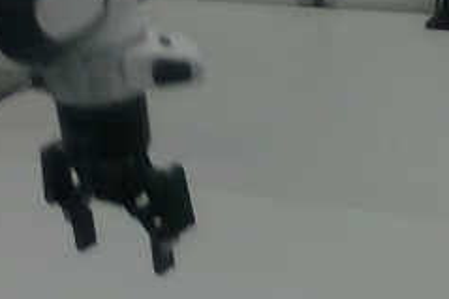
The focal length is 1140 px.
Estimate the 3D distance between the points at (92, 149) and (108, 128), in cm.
2.2
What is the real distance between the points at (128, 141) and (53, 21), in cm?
15.7
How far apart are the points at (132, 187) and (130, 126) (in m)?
0.055
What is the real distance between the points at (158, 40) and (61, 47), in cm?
11.9
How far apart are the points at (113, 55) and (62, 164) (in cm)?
15.2
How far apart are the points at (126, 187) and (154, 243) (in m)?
0.054
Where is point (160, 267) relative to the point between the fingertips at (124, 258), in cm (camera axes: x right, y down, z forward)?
3.6, 0.8, -3.5
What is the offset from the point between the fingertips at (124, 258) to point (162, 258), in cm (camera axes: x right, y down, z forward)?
3.8, 0.0, -3.9
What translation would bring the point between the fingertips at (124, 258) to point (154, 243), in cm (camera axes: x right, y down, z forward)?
3.3, -1.3, -4.9
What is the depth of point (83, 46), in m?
0.883
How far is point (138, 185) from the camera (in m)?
0.961
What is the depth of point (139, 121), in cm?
94.5
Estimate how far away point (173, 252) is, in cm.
99.5
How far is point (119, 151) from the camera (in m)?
0.939
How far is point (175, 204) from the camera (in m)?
0.955
